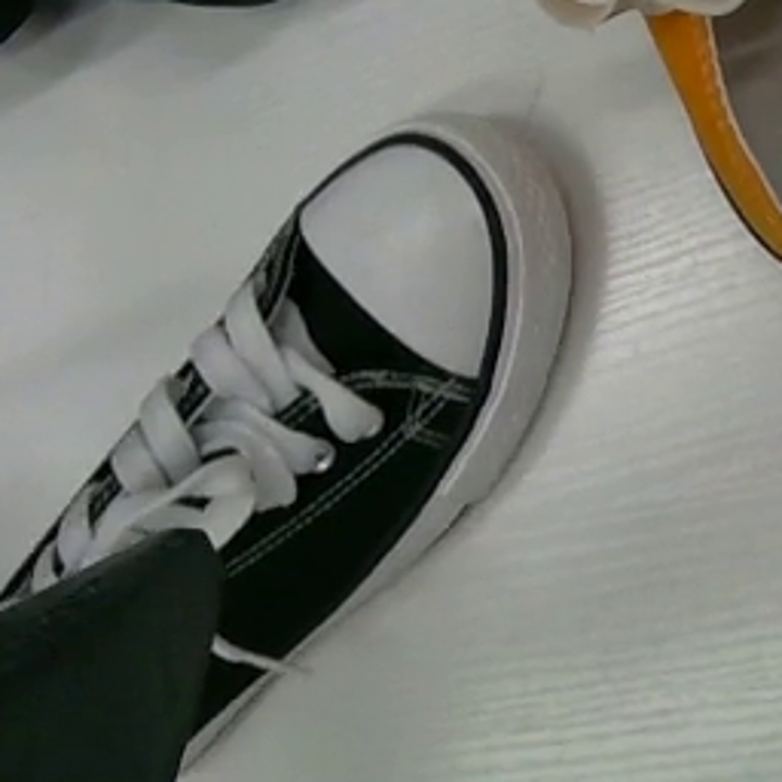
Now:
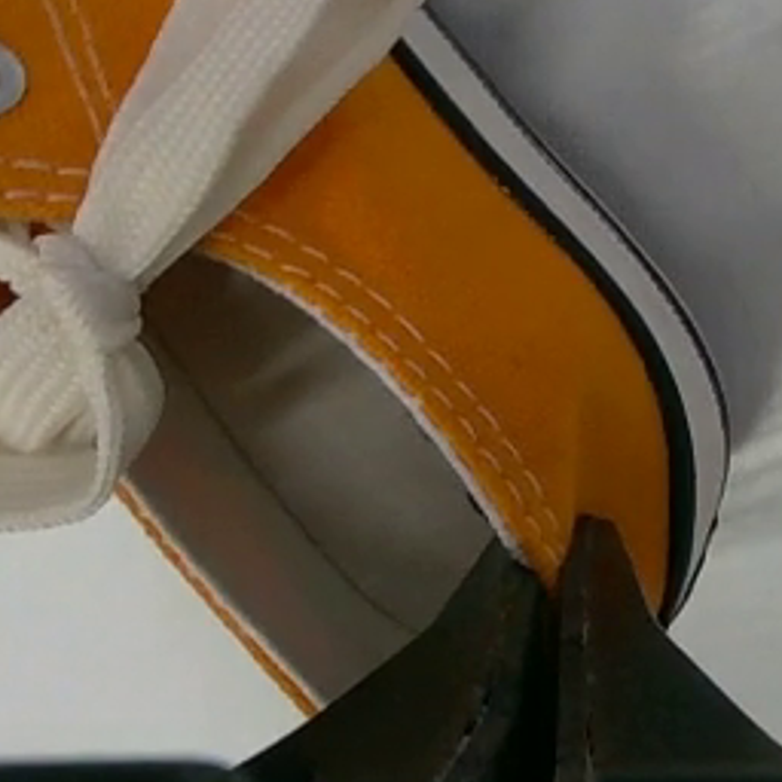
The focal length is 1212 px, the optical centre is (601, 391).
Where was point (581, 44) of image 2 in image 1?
out of view
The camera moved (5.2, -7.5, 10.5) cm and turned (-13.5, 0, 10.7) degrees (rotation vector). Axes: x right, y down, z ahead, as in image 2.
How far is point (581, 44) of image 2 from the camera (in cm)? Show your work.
Same point in image 1: out of view, so can't triangulate
Depth by eye ≈ 18.6 cm
